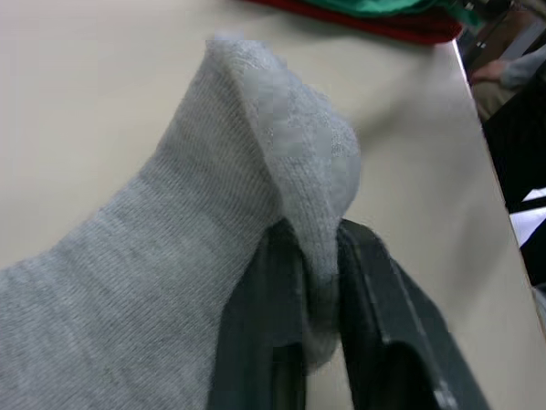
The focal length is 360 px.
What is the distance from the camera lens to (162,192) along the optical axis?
111 mm

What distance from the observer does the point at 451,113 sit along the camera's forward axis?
0.810 feet

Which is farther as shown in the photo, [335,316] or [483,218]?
[483,218]

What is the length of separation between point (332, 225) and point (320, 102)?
0.035 meters

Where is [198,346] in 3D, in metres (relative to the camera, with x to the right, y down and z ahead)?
(-0.017, 0.033, 0.084)

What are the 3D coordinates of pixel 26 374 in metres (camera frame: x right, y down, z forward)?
(-0.054, 0.037, 0.078)

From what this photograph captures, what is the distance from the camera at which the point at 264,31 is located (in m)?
0.249

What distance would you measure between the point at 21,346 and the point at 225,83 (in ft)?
0.259

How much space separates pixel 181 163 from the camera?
0.363 ft

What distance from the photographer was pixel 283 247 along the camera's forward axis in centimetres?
7.2

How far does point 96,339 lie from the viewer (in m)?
0.084

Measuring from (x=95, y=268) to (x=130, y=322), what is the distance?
0.018 metres

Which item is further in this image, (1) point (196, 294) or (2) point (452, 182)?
(2) point (452, 182)

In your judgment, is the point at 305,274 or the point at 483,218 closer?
the point at 305,274

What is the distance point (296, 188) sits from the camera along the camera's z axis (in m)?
0.074

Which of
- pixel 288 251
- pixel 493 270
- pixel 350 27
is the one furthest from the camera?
pixel 350 27

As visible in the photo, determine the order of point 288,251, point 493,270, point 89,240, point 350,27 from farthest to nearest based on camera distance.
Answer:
point 350,27 > point 493,270 > point 89,240 > point 288,251

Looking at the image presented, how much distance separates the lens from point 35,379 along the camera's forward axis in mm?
78

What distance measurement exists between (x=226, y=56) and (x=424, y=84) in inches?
8.59

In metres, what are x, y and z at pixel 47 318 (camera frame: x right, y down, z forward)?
(-0.053, 0.027, 0.085)

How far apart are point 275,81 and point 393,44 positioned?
25.0 centimetres

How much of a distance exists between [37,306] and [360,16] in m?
0.291

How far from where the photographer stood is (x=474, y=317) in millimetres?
146
